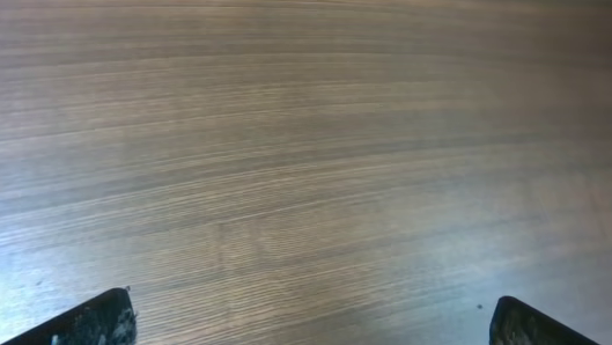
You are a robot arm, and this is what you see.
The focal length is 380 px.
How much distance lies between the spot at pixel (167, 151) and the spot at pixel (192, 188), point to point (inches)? 2 in.
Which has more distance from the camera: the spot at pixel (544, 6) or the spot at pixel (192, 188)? The spot at pixel (544, 6).
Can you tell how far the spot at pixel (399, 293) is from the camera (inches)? 15 in.
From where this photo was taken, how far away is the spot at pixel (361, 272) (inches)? 15 in.
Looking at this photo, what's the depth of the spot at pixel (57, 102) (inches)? 14 in.
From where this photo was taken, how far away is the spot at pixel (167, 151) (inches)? 14 in.
